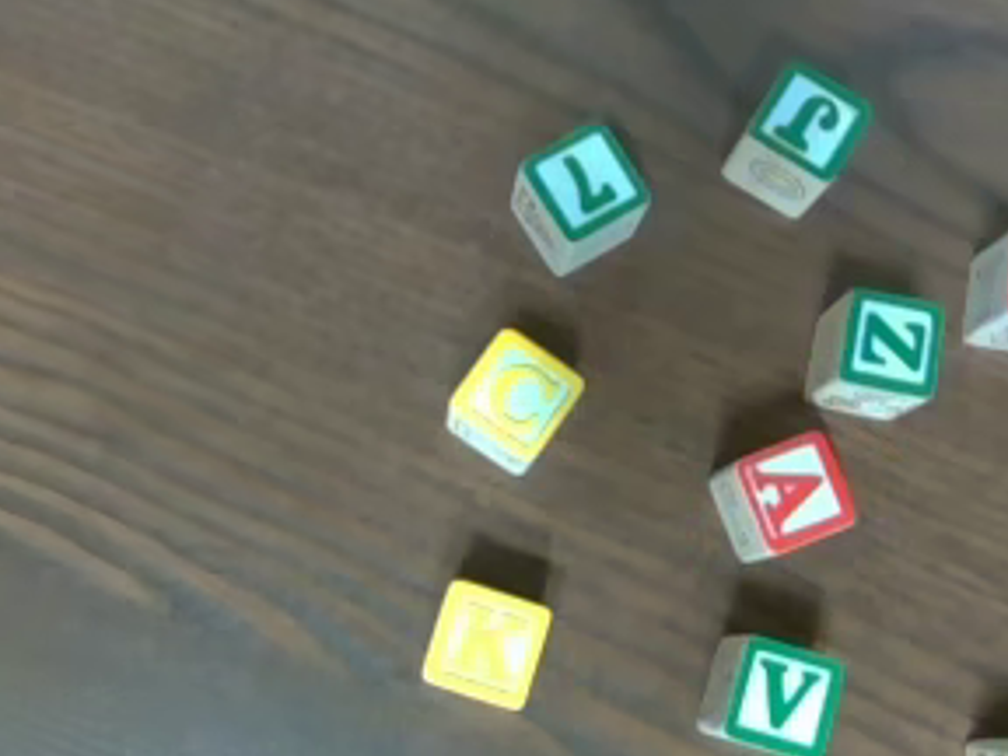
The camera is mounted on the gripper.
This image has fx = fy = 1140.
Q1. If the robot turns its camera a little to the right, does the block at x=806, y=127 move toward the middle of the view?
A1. yes

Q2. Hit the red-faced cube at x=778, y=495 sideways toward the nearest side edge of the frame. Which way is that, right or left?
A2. right

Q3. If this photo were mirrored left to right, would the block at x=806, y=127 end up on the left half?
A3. yes

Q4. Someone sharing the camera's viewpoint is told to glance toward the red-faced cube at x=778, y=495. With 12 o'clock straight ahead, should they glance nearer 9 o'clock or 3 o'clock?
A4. 3 o'clock

